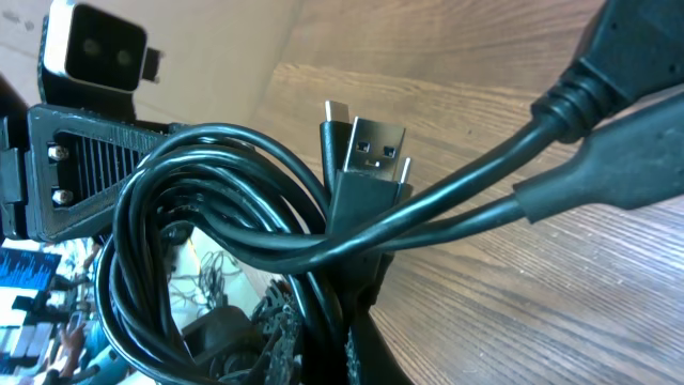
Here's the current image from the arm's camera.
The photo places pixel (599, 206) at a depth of 28 centimeters.
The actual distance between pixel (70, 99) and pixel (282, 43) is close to 73 centimeters.
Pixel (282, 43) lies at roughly 85 centimeters from the camera.
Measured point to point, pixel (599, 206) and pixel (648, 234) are 4 centimeters apart.
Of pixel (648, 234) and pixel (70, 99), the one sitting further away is pixel (648, 234).
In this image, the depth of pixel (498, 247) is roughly 33 centimeters.
